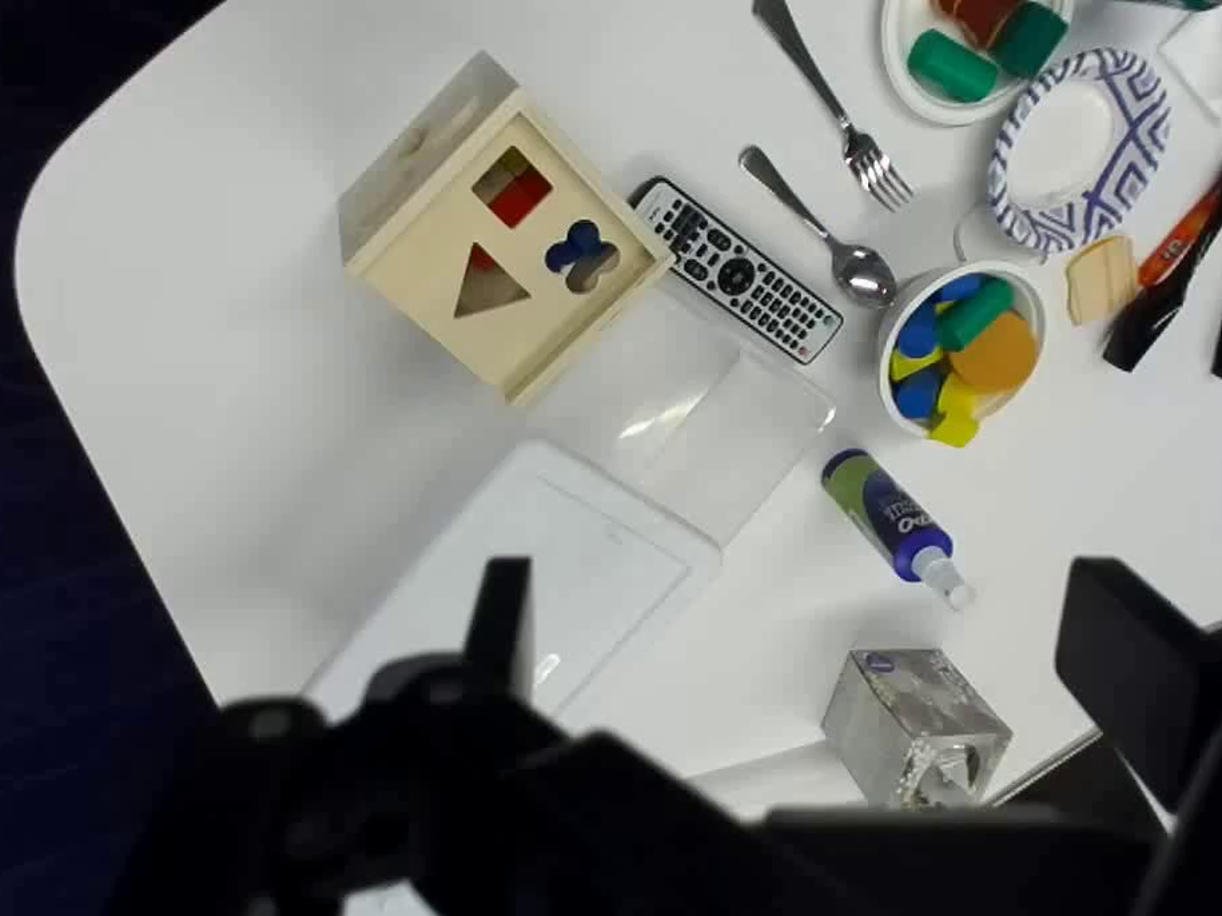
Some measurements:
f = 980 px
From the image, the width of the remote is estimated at 1.9 inches.
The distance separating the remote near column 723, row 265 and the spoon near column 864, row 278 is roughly 5.0 inches.
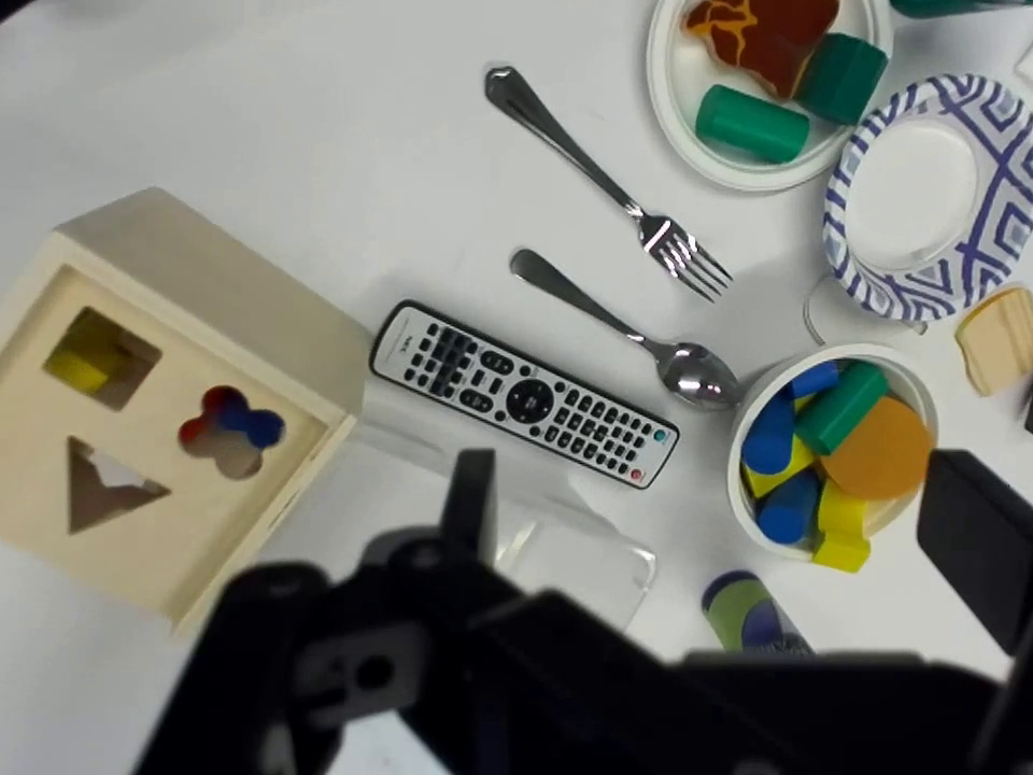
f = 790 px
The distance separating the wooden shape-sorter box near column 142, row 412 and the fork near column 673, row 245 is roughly 12.1 inches.
